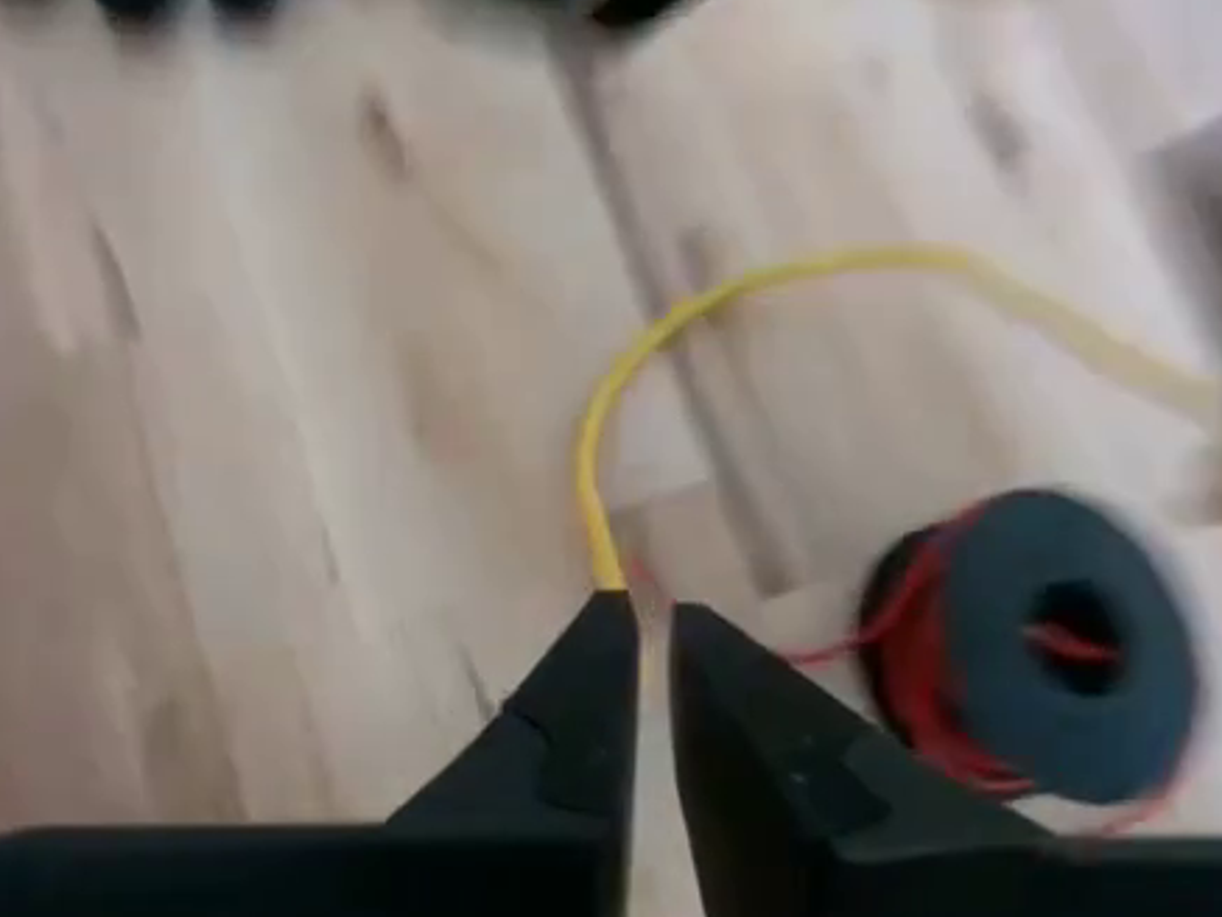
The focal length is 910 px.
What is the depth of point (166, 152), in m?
0.209
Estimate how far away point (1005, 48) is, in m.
0.293
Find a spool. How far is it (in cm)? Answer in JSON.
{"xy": [1083, 725], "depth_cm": 18.6}
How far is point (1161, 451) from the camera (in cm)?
25.7
